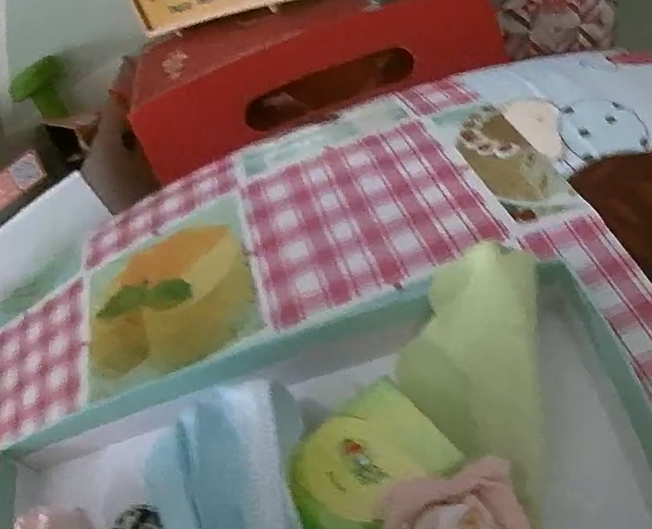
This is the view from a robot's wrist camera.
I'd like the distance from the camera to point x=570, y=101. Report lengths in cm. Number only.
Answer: 29
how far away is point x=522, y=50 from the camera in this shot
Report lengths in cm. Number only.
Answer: 50
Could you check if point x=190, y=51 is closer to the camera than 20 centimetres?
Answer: nope
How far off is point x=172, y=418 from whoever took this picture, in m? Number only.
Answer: 0.22
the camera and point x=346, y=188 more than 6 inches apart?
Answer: yep
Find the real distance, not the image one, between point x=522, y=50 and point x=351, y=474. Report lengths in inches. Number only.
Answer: 20
